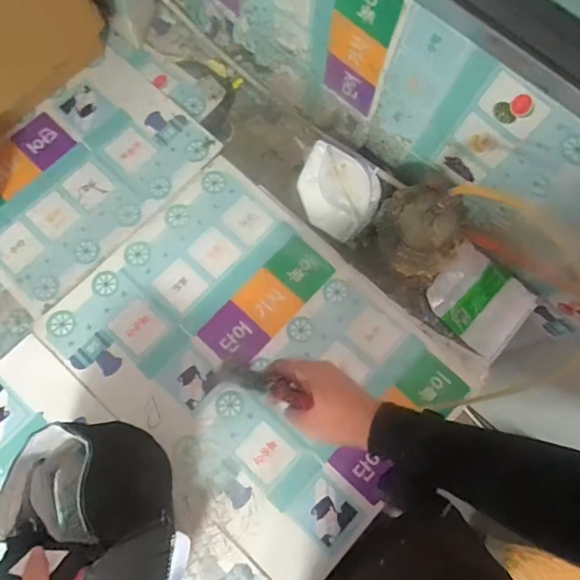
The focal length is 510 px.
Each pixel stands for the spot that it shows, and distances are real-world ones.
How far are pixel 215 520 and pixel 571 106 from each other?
649 mm

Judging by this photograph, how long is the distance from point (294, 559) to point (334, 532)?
0.206 feet

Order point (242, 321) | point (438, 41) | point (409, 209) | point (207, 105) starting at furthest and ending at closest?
point (207, 105) → point (242, 321) → point (409, 209) → point (438, 41)

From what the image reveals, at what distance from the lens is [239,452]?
708 millimetres

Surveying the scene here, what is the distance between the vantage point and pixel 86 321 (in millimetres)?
749

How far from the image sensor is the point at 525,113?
0.549 meters

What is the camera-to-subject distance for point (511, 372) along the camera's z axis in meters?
0.936

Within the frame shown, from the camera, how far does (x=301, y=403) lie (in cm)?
52.0

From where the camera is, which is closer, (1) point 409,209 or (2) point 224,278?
(1) point 409,209

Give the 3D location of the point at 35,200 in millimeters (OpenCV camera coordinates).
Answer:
(-398, -139, 794)

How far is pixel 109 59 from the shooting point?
863 mm

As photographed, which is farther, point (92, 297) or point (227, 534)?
point (92, 297)

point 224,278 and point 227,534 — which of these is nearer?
point 227,534

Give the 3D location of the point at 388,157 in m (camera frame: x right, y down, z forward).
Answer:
(0.154, -0.207, 0.794)

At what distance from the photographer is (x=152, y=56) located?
867 millimetres

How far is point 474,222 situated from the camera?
774 millimetres

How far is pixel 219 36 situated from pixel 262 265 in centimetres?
40.1

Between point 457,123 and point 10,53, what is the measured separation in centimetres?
60.9

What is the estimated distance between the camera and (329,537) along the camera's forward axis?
683 mm

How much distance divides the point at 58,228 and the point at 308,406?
51.0 cm

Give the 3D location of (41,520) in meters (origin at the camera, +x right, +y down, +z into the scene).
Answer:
(-0.298, 0.276, 0.610)

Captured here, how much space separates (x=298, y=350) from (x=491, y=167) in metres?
0.361

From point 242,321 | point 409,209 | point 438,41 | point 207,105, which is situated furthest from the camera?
point 207,105
